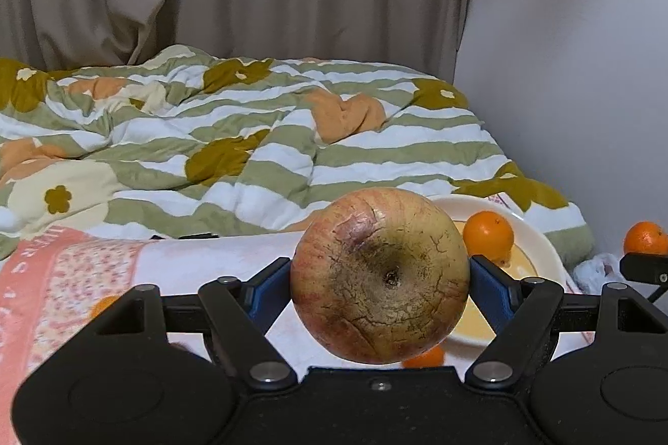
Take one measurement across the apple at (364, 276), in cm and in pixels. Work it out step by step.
Physical size ≈ 6.3 cm
Edges: (291, 285), (468, 265)
Size in the image = √((468 − 291)² + (285 − 265)²) = 178 px
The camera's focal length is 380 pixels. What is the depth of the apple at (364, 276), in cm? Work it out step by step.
Distance from the camera = focal length × physical size ÷ size in the image = 380 × 6.3 ÷ 178 = 13.4 cm
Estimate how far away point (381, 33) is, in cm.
144.3
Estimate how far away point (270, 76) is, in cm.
110.0
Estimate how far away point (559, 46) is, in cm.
89.0
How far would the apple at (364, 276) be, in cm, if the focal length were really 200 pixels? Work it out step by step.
Distance from the camera = focal length × physical size ÷ size in the image = 200 × 6.3 ÷ 178 = 7.1 cm
